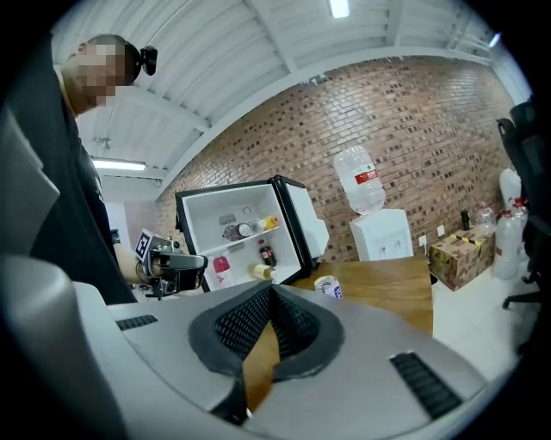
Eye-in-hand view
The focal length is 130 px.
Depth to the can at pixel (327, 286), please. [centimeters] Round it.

~24 centimeters

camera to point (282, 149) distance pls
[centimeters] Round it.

~132 centimeters

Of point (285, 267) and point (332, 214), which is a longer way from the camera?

point (332, 214)

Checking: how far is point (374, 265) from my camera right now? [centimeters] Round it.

~43 centimeters

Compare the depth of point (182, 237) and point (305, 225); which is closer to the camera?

point (305, 225)

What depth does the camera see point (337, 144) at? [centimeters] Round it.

~111 centimeters

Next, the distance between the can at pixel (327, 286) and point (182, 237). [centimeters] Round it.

~283 centimeters

